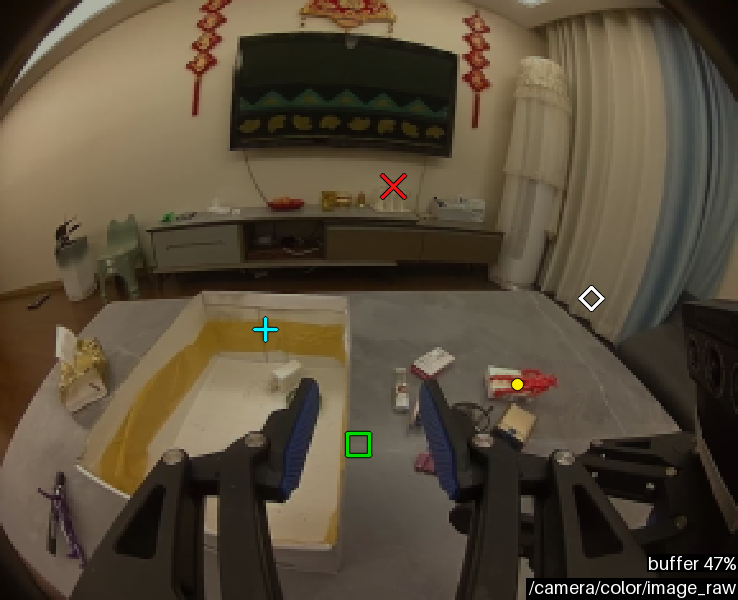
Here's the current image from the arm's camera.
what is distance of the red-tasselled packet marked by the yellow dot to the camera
384 millimeters
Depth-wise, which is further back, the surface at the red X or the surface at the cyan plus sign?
The surface at the red X
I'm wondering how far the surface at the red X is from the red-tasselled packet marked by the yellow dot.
1590 millimeters
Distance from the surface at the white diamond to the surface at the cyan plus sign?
1986 millimeters
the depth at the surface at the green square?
318 millimeters
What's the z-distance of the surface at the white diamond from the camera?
1483 millimeters
